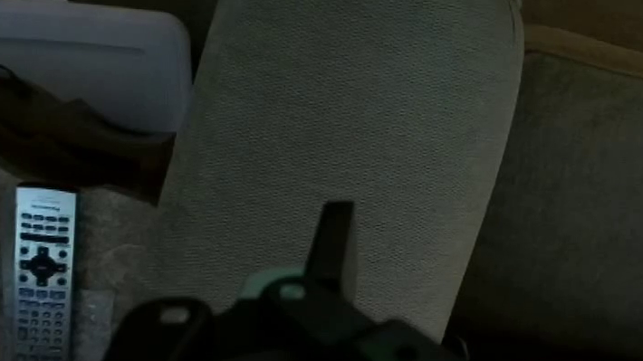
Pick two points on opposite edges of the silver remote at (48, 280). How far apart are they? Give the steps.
Real size ≈ 4.8 cm
Edges: (15, 280), (71, 281)
Size in the image = sqrt((71 - 15)^2 + (281 - 280)^2) = 56 px
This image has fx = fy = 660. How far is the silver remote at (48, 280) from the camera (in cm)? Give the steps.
Depth = focal length * real size / size in the image = 660 * 4.8 / 56 = 56.6 cm
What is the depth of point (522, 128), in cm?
80.1
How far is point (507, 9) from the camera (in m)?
0.498
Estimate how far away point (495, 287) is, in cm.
83.3
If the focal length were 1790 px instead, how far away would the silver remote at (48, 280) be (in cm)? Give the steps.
Depth = focal length * real size / size in the image = 1790 * 4.8 / 56 = 153.4 cm
